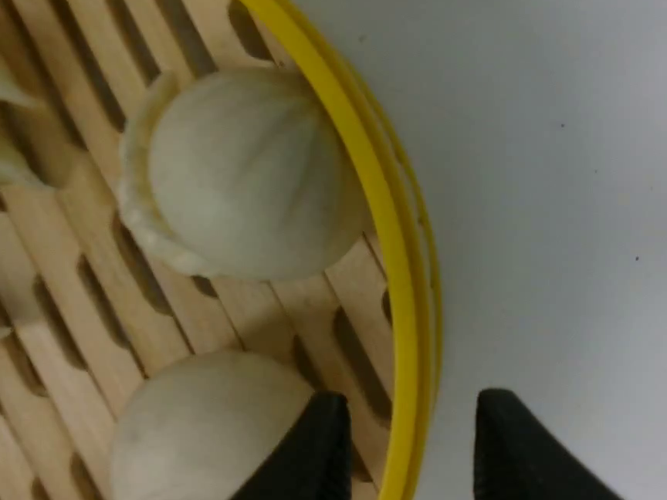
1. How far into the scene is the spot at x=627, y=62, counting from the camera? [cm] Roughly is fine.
18 centimeters
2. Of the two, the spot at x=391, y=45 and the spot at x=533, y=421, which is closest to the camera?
the spot at x=533, y=421
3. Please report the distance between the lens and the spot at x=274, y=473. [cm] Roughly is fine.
9 centimeters
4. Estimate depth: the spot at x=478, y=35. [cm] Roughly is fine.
19 centimeters
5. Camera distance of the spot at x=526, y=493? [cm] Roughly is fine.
8 centimeters
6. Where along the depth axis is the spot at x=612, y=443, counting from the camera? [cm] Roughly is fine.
19 centimeters
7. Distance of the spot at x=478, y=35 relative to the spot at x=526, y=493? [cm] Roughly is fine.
14 centimeters
